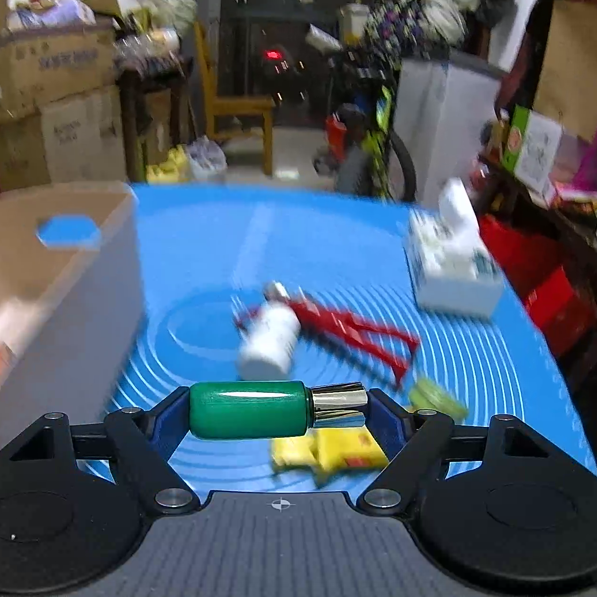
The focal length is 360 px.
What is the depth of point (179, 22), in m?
1.242
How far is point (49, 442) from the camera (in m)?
0.075
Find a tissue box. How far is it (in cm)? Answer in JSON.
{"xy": [449, 281], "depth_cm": 32.5}
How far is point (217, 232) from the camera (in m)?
0.456
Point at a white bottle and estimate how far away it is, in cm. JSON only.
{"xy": [267, 348], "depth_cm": 25.3}
